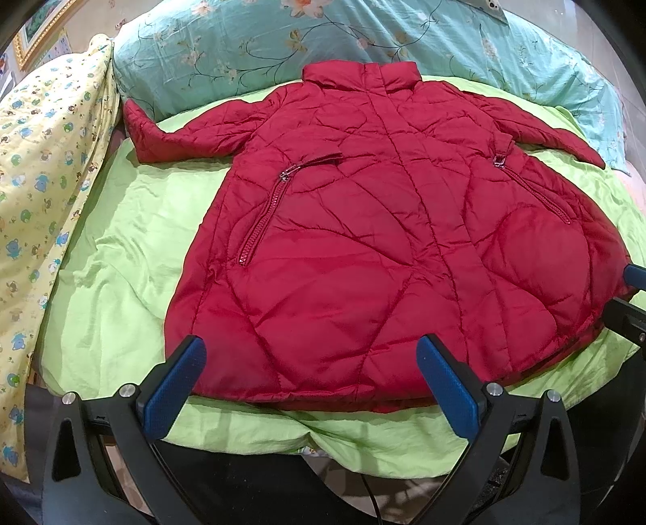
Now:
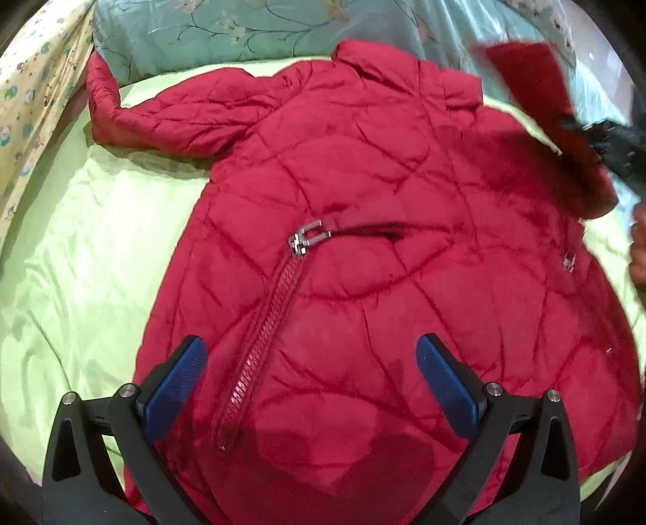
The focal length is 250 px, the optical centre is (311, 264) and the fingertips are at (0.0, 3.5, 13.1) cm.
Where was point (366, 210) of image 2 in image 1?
[317, 153]
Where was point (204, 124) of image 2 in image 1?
[224, 135]
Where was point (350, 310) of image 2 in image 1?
[313, 194]
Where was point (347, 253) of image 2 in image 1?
[309, 173]
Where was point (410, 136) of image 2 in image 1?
[353, 115]
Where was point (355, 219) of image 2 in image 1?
[311, 157]
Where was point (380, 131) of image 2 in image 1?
[331, 118]
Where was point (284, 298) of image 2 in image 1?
[278, 197]
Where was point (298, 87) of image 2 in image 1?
[279, 104]
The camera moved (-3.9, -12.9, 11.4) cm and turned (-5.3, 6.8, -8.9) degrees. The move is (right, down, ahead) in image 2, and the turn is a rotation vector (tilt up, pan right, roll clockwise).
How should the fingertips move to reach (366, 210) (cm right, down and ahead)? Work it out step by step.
Match in image 1: (317, 153)
Lens distortion: too large to triangulate
Depth ≈ 16.5 cm
Right of the camera ≈ 3.8 cm
Down from the camera ≈ -3.7 cm
From the fingertips = (right, down, depth) − fingertips = (3.8, -3.7, 16.5) − (0.0, 3.5, 13.1) = (3.8, -7.2, 3.4) cm
Would closing now pinch that exact spot? no
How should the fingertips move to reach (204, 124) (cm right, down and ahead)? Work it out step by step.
Match in image 1: (224, 135)
Lens distortion: too large to triangulate
Depth ≈ 21.1 cm
Right of the camera ≈ -11.0 cm
Down from the camera ≈ -14.4 cm
From the fingertips = (right, down, depth) − fingertips = (-11.0, -14.4, 21.1) − (0.0, 3.5, 13.1) = (-11.0, -17.9, 8.0) cm
Would closing now pinch that exact spot? no
